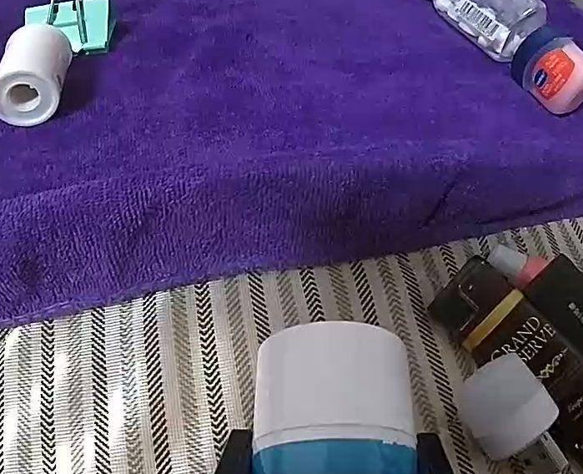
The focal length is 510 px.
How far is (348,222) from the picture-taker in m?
0.14

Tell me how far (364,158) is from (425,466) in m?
0.08

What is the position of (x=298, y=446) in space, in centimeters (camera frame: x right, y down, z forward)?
(0.1, 3.7, 8.6)

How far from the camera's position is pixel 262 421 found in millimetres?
95

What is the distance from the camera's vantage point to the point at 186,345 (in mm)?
135

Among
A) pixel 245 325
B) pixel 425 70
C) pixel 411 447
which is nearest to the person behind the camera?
pixel 411 447

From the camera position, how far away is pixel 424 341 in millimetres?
142

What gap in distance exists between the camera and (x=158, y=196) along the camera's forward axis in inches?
4.73

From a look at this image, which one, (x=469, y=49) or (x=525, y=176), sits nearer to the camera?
(x=525, y=176)

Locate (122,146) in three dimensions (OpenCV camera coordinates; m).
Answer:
(-0.059, -0.033, 0.172)

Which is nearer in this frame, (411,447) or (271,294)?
(411,447)

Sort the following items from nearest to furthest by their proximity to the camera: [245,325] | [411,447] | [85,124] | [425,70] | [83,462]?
[411,447], [83,462], [245,325], [85,124], [425,70]

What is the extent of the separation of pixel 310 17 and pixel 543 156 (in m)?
0.14

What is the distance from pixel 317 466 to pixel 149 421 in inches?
2.22

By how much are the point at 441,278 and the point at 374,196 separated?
40 millimetres

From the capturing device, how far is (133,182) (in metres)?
0.12

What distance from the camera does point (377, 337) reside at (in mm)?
103

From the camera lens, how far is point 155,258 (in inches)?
5.23

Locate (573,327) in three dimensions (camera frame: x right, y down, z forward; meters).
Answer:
(0.081, 0.024, 0.130)

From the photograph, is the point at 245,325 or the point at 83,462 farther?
the point at 245,325

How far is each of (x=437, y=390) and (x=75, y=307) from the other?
0.10 metres

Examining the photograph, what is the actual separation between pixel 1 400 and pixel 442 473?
0.12 meters

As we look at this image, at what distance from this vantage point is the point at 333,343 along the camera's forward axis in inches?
3.89
